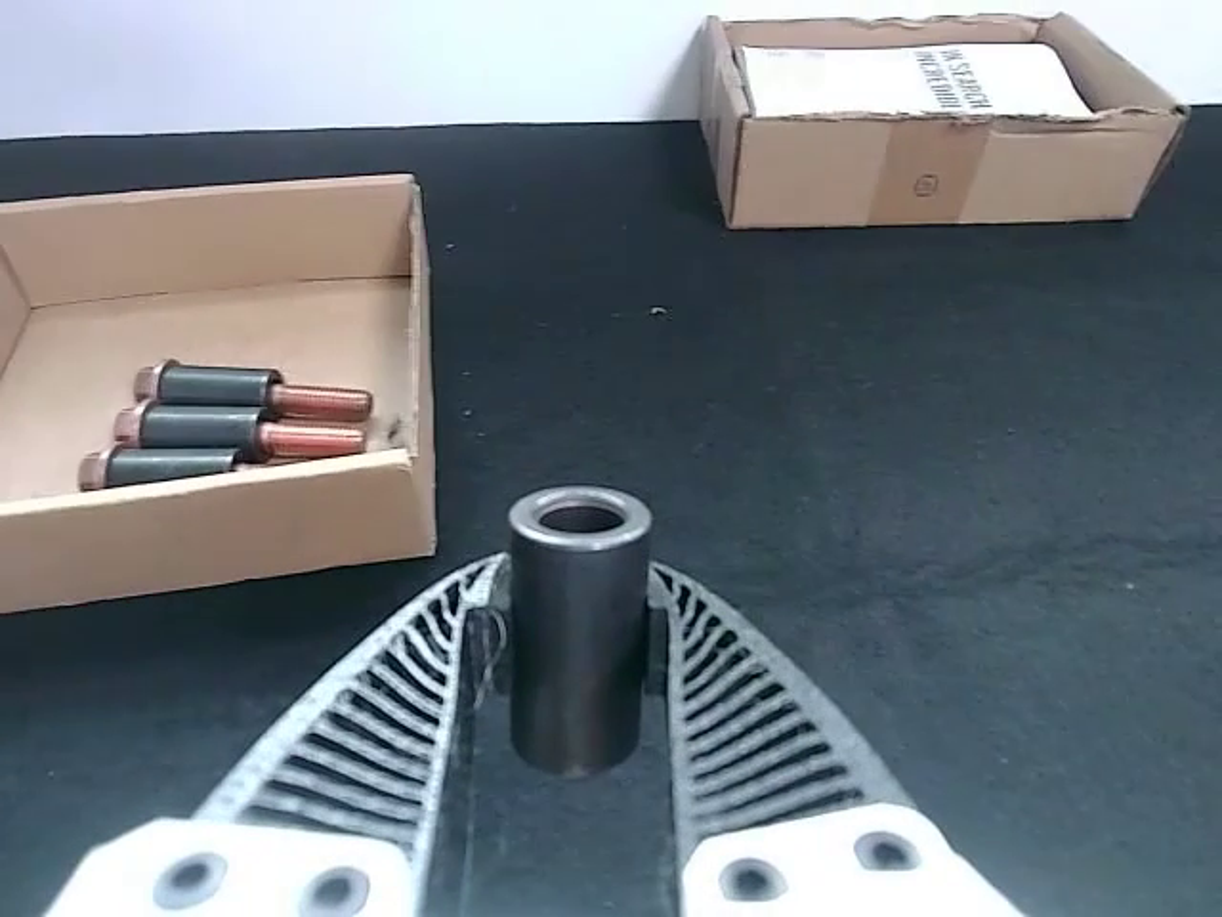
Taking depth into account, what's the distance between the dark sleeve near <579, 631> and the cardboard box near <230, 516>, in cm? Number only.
15.4
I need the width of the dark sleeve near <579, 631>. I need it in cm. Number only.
1.9
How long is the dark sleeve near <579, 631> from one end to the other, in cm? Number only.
4.1
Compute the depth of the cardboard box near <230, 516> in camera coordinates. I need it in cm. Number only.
23.7
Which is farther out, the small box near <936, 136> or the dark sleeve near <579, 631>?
small box
